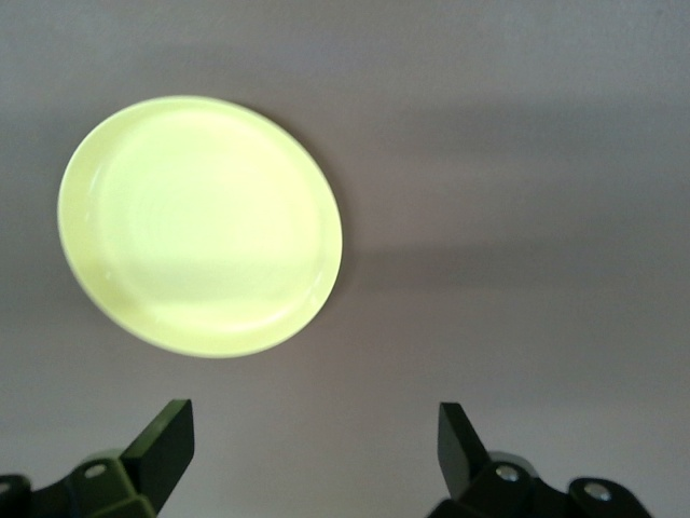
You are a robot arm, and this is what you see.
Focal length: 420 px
farthest of the point at (664,33) and the point at (188,354) = point at (188,354)
farthest of the point at (431,431) and the point at (452,166) = point at (431,431)
farthest of the point at (139,392) and the point at (276,228) = point at (139,392)
farthest of the point at (565,486) and the yellow plate near (198,223) = point at (565,486)
